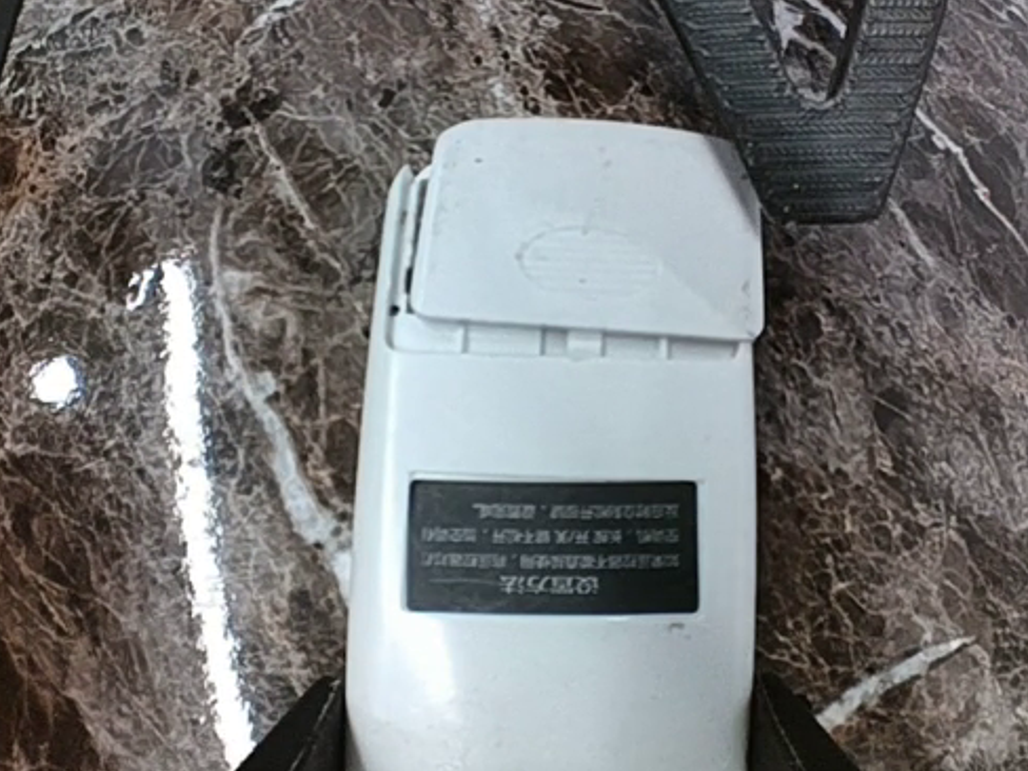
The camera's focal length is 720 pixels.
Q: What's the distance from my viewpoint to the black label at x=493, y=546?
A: I'd estimate 0.088 m.
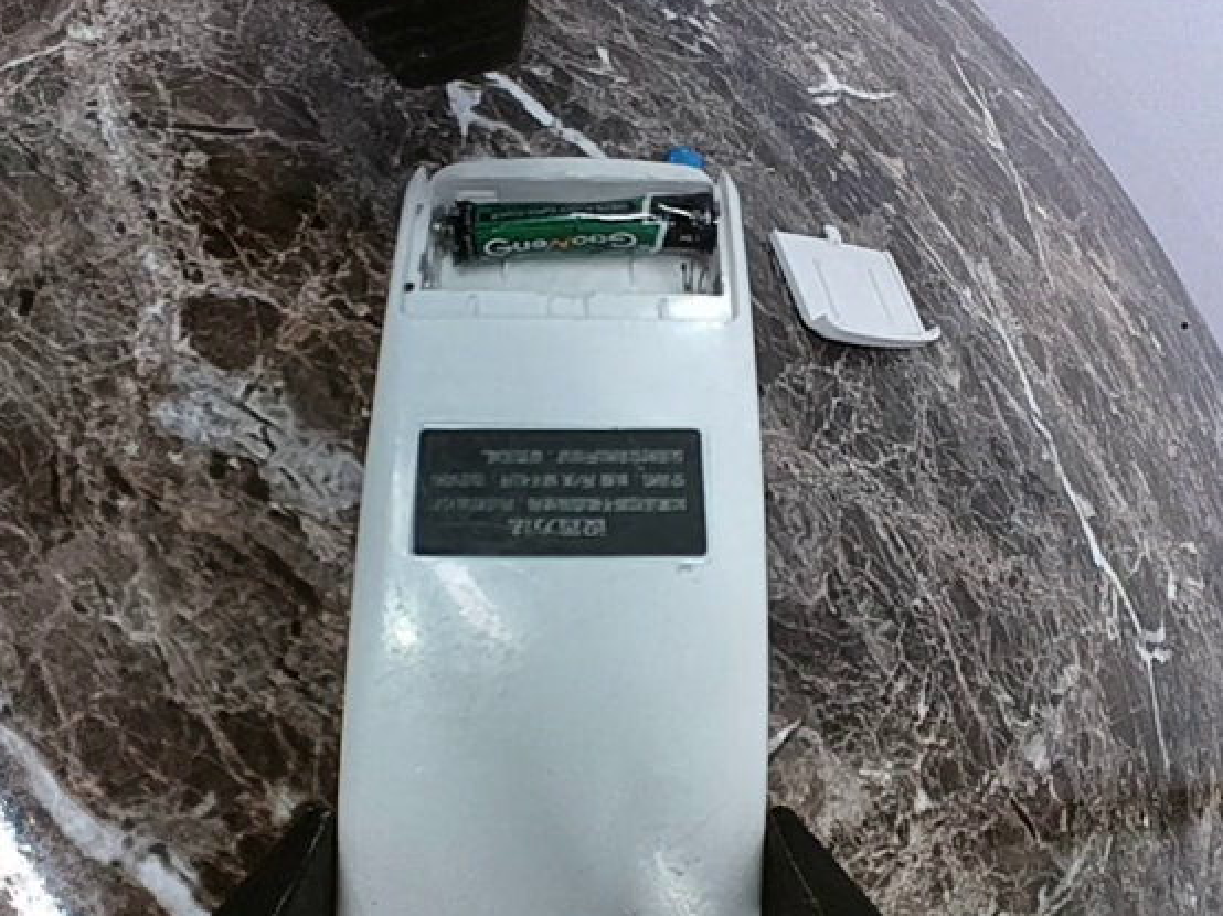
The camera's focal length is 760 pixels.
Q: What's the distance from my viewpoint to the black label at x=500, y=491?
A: I'd estimate 0.096 m.
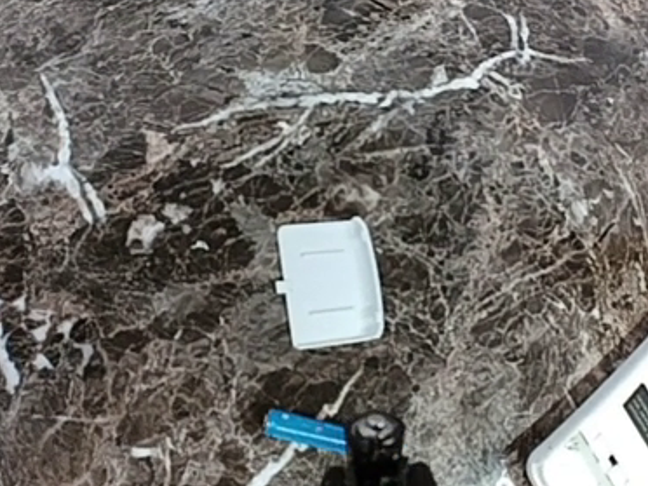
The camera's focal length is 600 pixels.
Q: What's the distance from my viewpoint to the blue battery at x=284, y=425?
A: I'd estimate 0.198 m.
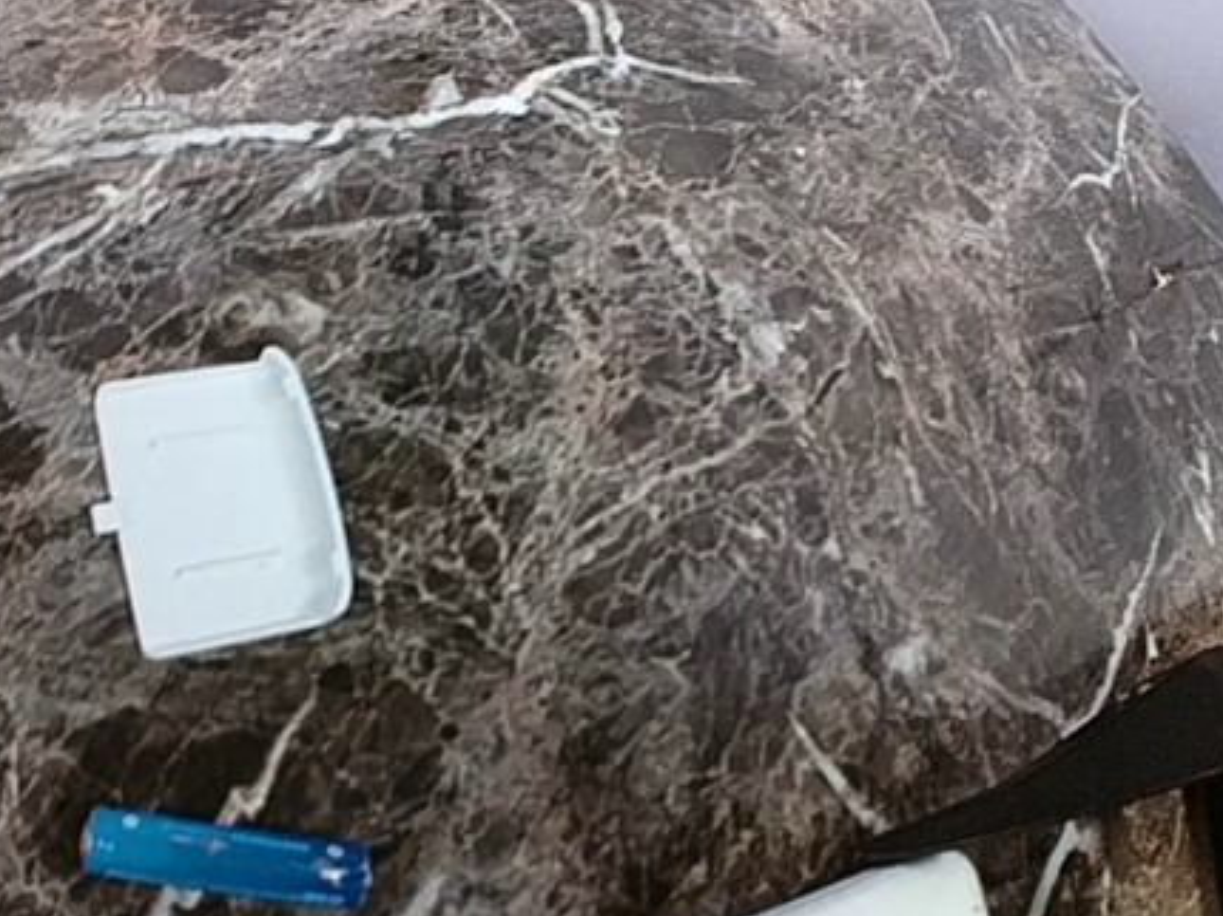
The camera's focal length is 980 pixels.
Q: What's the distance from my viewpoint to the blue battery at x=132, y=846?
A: I'd estimate 0.130 m.
